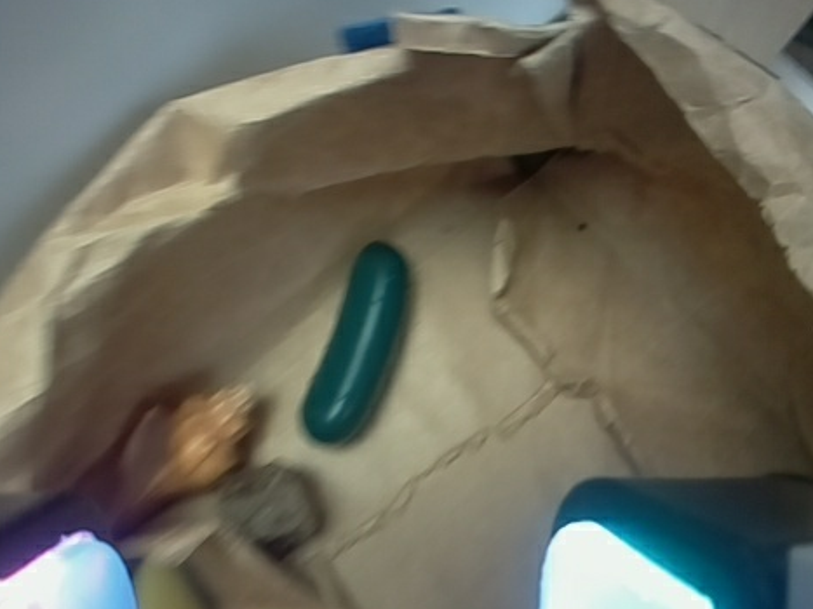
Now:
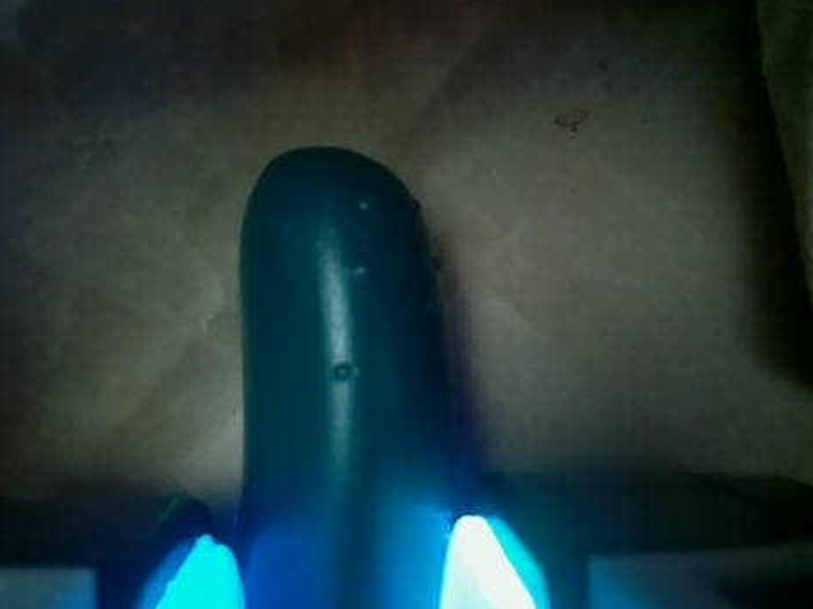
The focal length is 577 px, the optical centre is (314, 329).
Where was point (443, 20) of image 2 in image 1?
[405, 191]
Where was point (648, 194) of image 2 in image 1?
[465, 260]
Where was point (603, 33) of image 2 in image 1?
[462, 201]
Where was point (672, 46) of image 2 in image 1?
[486, 209]
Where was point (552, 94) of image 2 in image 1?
[440, 221]
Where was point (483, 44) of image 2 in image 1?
[418, 200]
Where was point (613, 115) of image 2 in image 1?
[460, 231]
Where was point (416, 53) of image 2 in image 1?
[394, 201]
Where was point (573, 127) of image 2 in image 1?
[445, 233]
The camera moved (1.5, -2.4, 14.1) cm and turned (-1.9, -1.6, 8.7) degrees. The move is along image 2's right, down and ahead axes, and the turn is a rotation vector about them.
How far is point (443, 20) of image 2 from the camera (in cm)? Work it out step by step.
Match in image 1: (405, 191)
Lens distortion: too large to triangulate
Depth by eye ≈ 7.3 cm
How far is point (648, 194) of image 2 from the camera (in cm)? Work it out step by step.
Match in image 1: (465, 260)
Lens distortion: too large to triangulate
Depth by eye ≈ 7.2 cm
